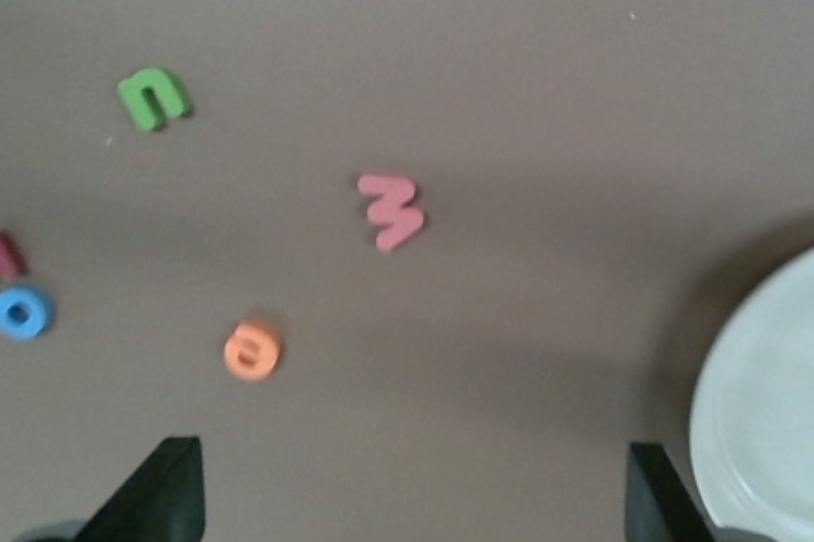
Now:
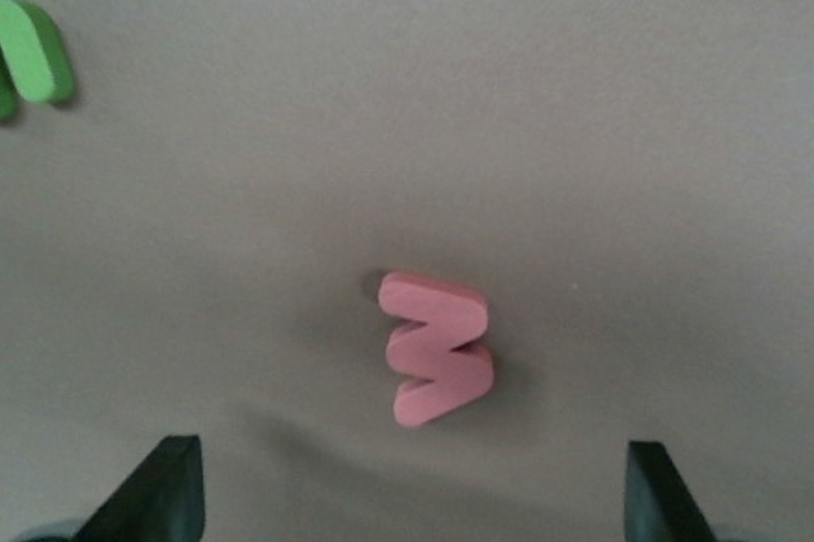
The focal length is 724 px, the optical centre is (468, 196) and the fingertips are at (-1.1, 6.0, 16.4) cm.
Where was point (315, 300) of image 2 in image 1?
[326, 193]
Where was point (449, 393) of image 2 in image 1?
[401, 231]
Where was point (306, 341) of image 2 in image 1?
[321, 217]
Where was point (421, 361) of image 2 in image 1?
[384, 216]
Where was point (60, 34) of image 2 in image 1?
[183, 81]
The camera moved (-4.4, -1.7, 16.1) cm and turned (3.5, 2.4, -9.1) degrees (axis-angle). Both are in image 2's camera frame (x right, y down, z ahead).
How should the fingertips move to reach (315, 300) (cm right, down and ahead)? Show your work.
Same point in image 1: (326, 193)
Lens distortion: small
Corrected for the turn = (326, 193) rotated by (-3.5, -2.4, 9.1) degrees = (293, 212)
Disparity in y = 212 − 300 = -88 px
Pixels from centre = 212 − 196 = 16 px
Depth = (focal length × move down − pixels from centre × move ahead) / disparity = (724 × (-1.7) − 16 × 16.1) / (-88) = (-1230.8 − 257.6) / (-88) = -1488.4 / (-88) = 16.9 cm
Right of the camera = (x − centre x) × depth / focal length = (315 − 468) × 16.9 / 724 = -3.6 cm
Down from the camera = (y − centre y) × depth / focal length = (300 − 196) × 16.9 / 724 = 2.4 cm
Offset = (right, down, depth) − fingertips = (-3.6, 2.4, 16.9) − (-1.1, 6.0, 16.4) = (-2.5, -3.6, 0.5) cm
Is that point where the fingertips would close? no
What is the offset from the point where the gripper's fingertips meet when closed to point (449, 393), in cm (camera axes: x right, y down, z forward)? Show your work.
Same point in image 1: (401, 231)
Lens distortion: small
Corrected for the turn = (401, 231) rotated by (-3.5, -2.4, 9.1) degrees = (362, 262)
Disparity in y = 262 − 393 = -131 px
Pixels from centre = 262 − 196 = 66 px
Depth = (focal length × move down − pixels from centre × move ahead) / disparity = (724 × (-1.7) − 66 × 16.1) / (-131) = (-1230.8 − 1062.6) / (-131) = -2293.4 / (-131) = 17.5 cm
Right of the camera = (x − centre x) × depth / focal length = (449 − 468) × 17.5 / 724 = -0.5 cm
Down from the camera = (y − centre y) × depth / focal length = (393 − 196) × 17.5 / 724 = 4.8 cm
Offset = (right, down, depth) − fingertips = (-0.5, 4.8, 17.5) − (-1.1, 6.0, 16.4) = (0.6, -1.2, 1.1) cm
Is that point where the fingertips would close? maybe
